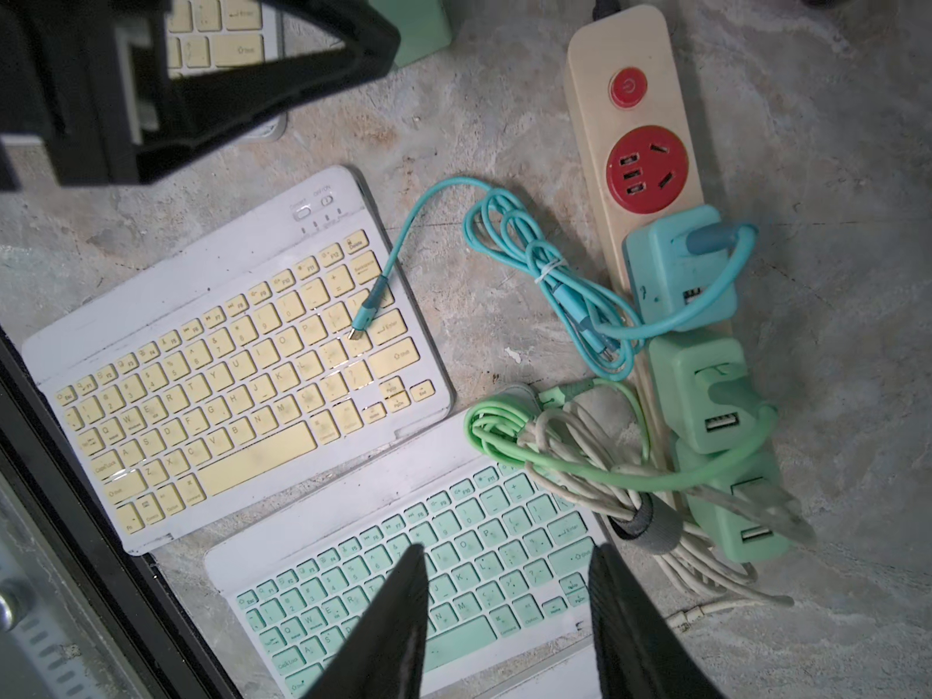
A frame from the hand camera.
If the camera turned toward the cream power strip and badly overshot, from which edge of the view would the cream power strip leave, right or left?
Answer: Left.
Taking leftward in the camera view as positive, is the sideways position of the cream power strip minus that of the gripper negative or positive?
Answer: Negative.
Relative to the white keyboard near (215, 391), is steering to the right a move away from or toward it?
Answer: Away from.
